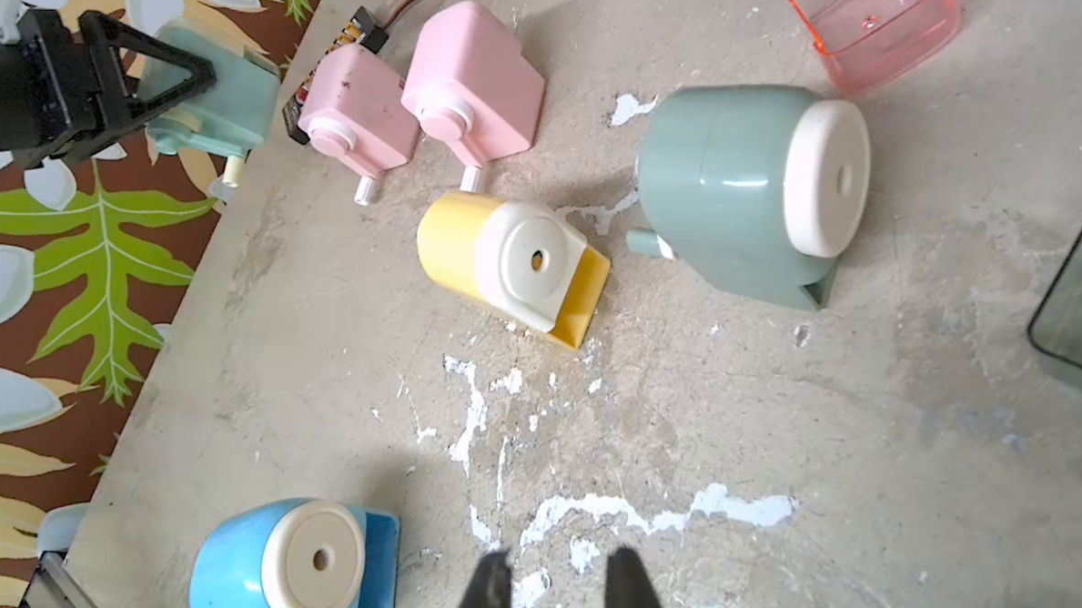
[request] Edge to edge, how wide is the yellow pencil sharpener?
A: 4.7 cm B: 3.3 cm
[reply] A
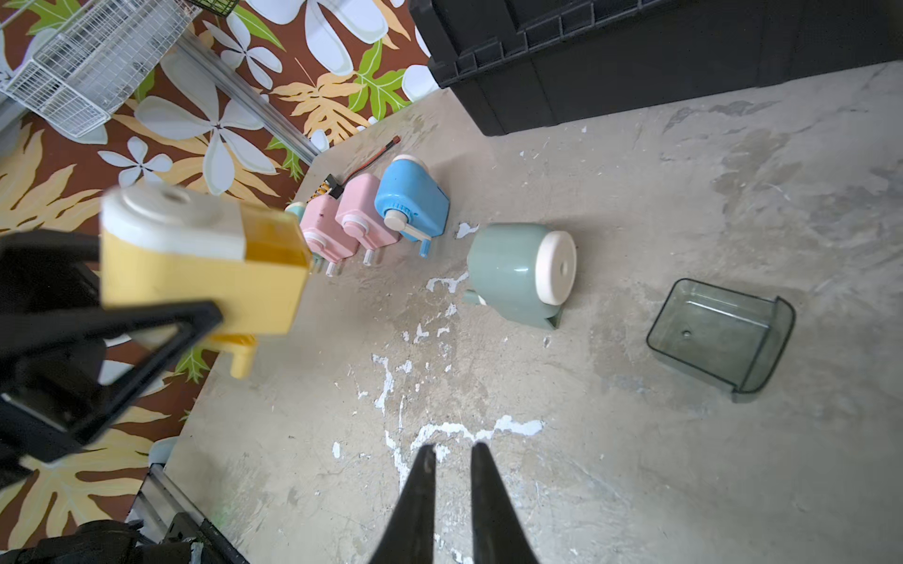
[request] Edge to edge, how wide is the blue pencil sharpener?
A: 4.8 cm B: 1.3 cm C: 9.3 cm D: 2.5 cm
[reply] C
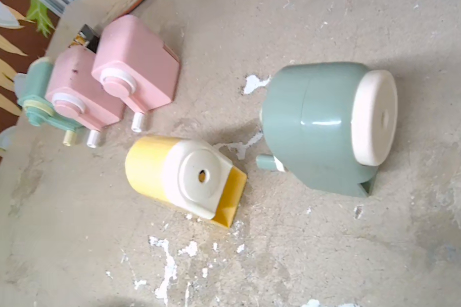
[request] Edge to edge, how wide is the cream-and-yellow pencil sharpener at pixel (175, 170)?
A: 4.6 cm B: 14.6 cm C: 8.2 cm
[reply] A
